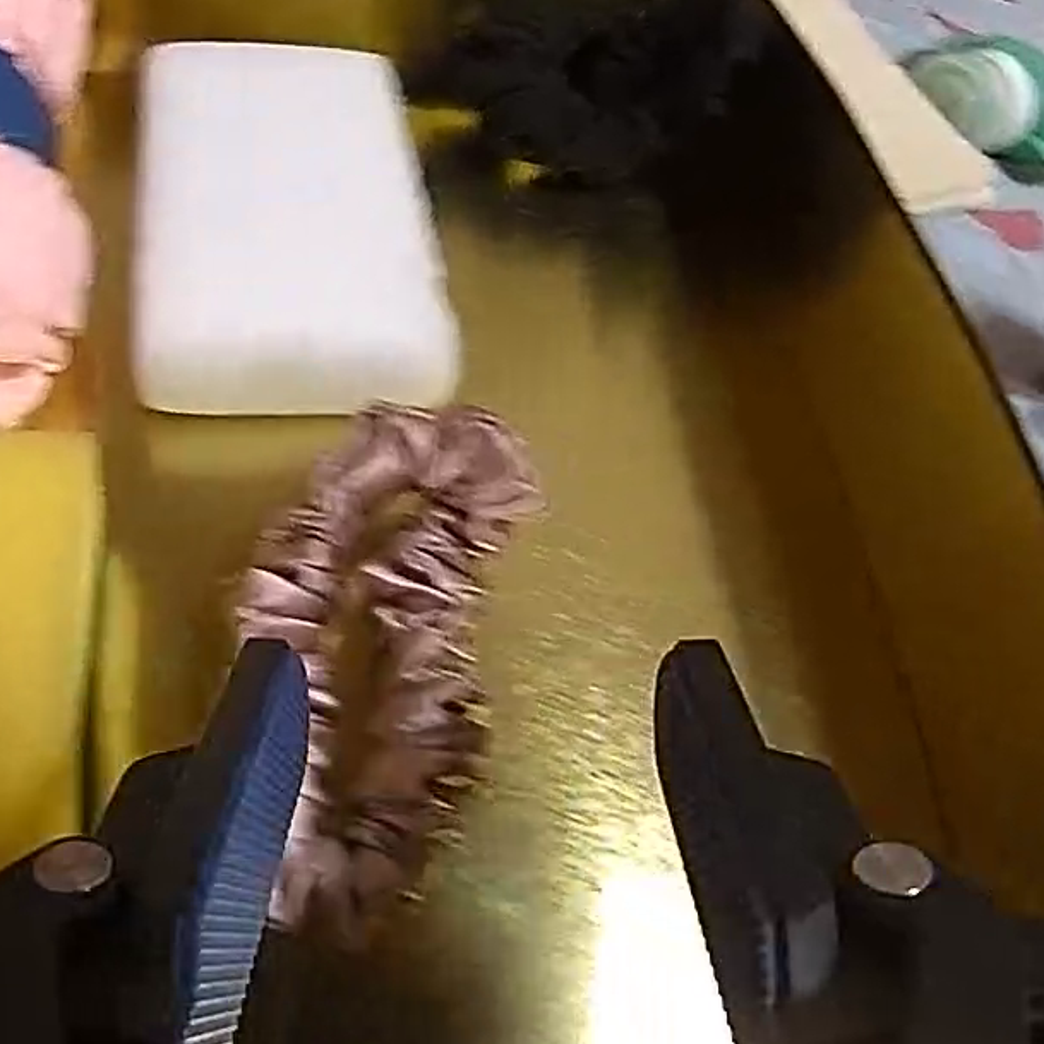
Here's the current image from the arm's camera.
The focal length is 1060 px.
in the frame, does the pink scrunchie sit left or right of the gold box at (914, 489)?
Left.

In image coordinates, is the gold box at (914, 489) located right or left of the white sponge?
Right.

Would you say the white sponge is narrower than 0.04m?
No.

The white sponge won't move. To reach it, does the pink scrunchie go up or down in the image?
Up.

For moving the gold box at (914, 489) to the white sponge, state the direction in the image: up or down.
Up.

